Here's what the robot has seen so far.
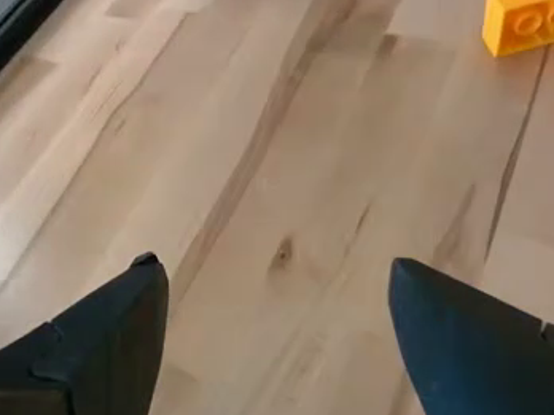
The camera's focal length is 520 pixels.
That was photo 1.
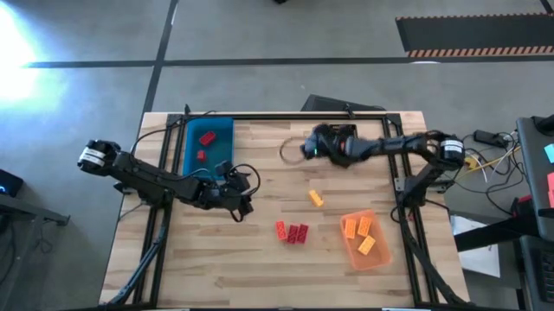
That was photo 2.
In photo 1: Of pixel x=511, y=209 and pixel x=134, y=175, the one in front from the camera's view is pixel x=511, y=209.
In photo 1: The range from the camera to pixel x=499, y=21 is 26.8 centimetres.
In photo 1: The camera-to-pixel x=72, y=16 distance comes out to 39.5 centimetres.
